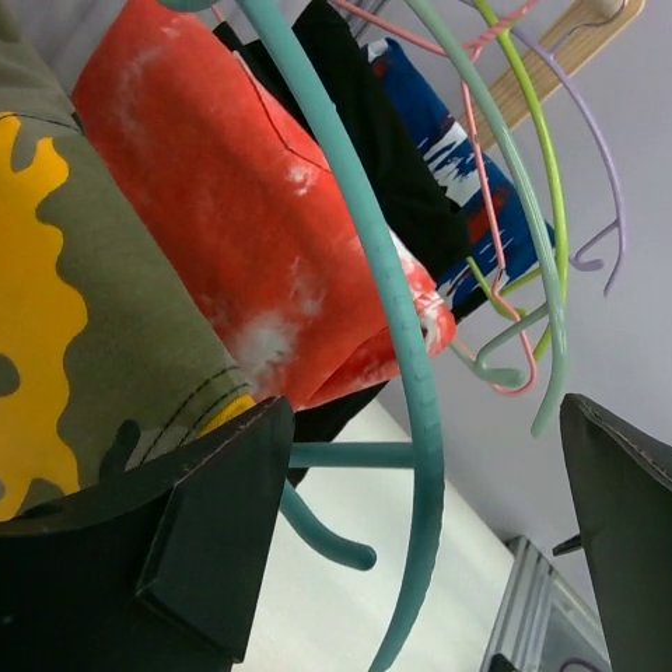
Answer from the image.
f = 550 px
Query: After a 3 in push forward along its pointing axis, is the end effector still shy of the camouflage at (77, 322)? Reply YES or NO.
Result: NO.
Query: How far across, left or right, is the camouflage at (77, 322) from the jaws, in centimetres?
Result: Left 11.3 cm.
